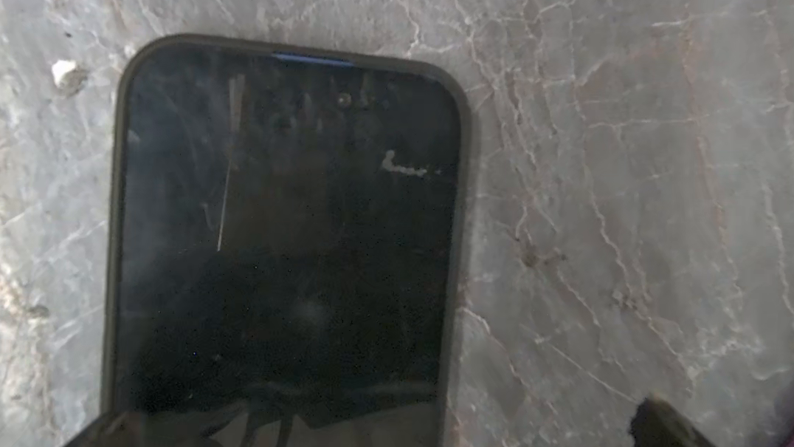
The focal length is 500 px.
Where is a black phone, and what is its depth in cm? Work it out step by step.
Pixel: (288, 158)
Edges: (107, 320), (448, 339)
Apparent size = √((448 − 107)² + (339 − 320)²) = 342 px
Actual size ≈ 7.3 cm
Distance from the camera = focal length × actual size / apparent size = 500 × 7.3 / 342 = 10.7 cm
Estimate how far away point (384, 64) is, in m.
0.109
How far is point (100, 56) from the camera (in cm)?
10.7
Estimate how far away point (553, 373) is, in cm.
13.5
